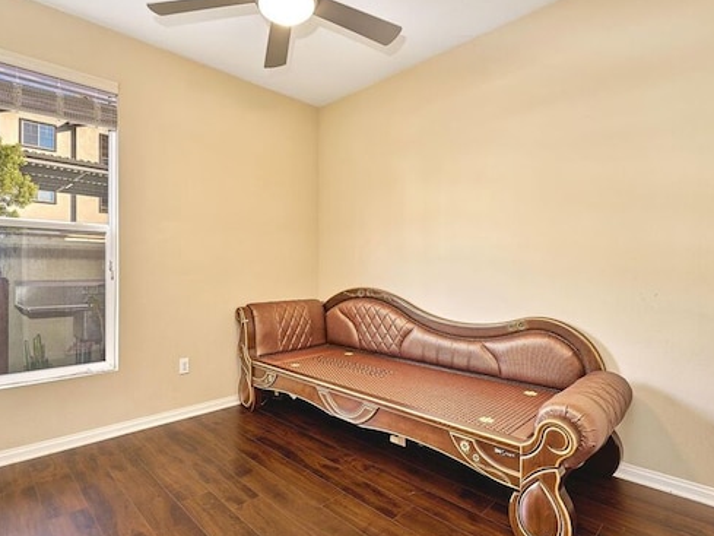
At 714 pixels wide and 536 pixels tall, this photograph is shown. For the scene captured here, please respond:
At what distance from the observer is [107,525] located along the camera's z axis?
172 cm

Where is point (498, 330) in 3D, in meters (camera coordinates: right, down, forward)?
(0.96, 0.44, 2.82)

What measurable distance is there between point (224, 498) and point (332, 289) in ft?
7.71

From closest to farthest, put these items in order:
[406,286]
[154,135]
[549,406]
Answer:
[549,406] → [154,135] → [406,286]

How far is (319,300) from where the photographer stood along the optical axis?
4103 mm

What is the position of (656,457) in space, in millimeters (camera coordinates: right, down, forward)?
(1630, 1050, 2312)

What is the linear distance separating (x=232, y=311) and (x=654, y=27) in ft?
11.2

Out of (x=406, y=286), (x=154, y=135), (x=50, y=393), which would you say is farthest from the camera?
(x=406, y=286)

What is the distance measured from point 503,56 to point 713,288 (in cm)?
193

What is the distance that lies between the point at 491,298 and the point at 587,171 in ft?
3.27

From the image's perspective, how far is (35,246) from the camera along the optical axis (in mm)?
2415

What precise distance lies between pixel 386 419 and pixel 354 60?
2766 mm

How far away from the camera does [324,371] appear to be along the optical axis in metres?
2.84

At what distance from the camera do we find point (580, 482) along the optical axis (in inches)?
92.5

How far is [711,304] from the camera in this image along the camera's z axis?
2220 millimetres

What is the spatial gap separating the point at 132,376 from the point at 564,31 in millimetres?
3752

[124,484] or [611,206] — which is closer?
[124,484]

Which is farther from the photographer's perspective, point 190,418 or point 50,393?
point 190,418

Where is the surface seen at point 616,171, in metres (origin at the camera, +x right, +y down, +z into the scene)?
(1.50, -0.56, 2.49)

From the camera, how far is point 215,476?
2.19 meters

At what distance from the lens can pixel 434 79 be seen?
331 centimetres

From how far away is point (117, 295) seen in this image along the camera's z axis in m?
2.71

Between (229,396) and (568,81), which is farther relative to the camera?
(229,396)
